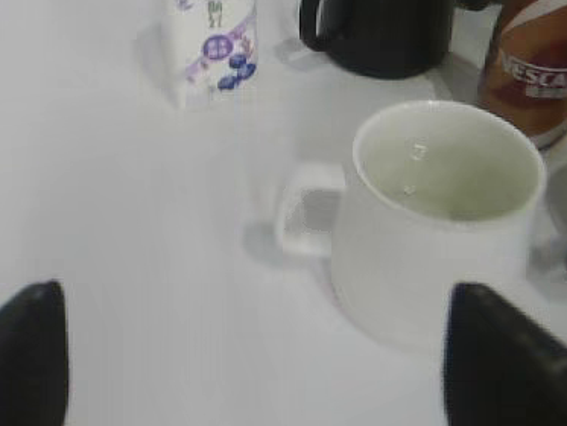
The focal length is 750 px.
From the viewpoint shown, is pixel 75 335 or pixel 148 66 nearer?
pixel 75 335

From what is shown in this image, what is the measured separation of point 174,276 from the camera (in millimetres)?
388

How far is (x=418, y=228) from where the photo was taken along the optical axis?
1.005ft

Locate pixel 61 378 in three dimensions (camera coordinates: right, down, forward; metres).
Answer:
(-0.035, 0.026, 0.118)

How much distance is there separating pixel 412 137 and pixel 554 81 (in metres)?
0.116

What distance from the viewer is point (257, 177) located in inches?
17.25

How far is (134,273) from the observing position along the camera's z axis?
0.388 m

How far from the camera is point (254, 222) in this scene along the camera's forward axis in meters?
0.414

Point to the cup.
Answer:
[440, 215]

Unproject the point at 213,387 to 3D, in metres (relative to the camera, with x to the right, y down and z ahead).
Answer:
(-0.032, 0.078, 0.347)

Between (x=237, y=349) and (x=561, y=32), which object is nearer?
(x=237, y=349)

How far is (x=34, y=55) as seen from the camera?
0.514 meters

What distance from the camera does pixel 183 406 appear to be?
1.116ft

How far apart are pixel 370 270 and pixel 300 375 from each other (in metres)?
0.059

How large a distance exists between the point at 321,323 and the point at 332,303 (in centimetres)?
1.3

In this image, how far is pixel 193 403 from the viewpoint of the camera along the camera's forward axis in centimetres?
34.1

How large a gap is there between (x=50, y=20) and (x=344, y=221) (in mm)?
321

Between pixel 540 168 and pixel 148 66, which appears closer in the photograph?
pixel 540 168
